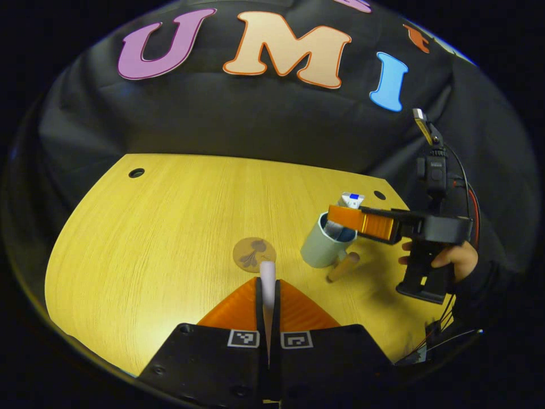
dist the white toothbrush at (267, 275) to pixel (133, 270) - 0.290m
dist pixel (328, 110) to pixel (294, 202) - 0.352m
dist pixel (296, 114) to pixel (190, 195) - 0.408m
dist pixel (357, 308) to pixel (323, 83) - 0.655m
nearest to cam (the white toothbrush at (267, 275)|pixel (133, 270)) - the white toothbrush at (267, 275)
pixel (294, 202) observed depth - 0.496m
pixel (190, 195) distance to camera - 0.439m
